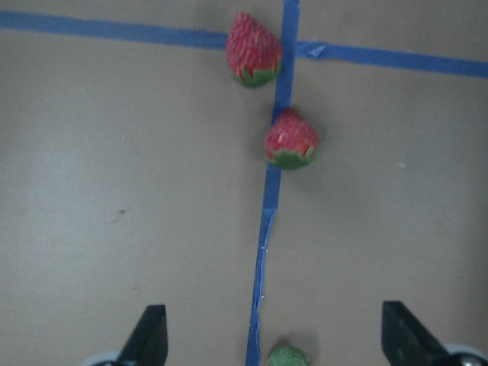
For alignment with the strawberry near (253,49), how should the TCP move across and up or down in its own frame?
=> To line the gripper up with the strawberry near (253,49) in its own frame, it should move 0.3 inches left and 4.9 inches up.
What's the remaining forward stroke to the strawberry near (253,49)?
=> Only counting the approach direction, the strawberry near (253,49) is forward of the fingertip plane by 1.5 inches.
